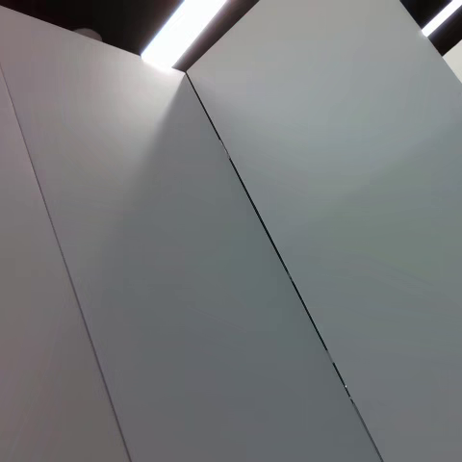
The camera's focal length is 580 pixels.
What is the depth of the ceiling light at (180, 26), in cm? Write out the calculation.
True size: about 17.9 cm
Endpoints: (169, 17), (196, 39)
Apparent size = sqrt((196 - 169)^2 + (39 - 17)^2) = 35 px
Distance from the camera = focal length * true size / apparent size = 580 * 17.9 / 35 = 296.6 cm
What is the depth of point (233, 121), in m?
1.100
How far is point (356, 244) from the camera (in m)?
0.919
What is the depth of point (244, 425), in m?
0.704
